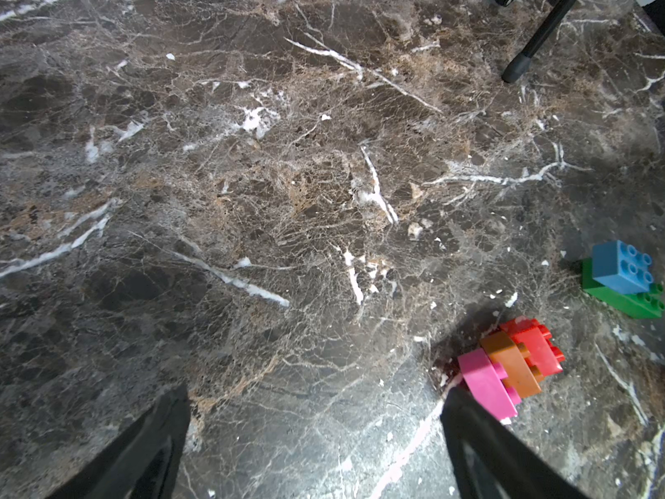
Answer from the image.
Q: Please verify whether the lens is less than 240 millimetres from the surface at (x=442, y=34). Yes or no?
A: No.
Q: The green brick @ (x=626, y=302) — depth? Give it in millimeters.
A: Approximately 280 millimetres.
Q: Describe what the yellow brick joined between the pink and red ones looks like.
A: The brick between the pink and red ones is orange-brown, not yellow, and has round studs.
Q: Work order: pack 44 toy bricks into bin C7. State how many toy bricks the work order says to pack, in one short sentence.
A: The work order says to pack 44 toy bricks.
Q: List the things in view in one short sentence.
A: There are pink, orange, red, blue and green toy bricks, a thin black leg-like rod, and two dark gripper fingers over a veined brown marble-like surface.
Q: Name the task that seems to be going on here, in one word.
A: Stacking
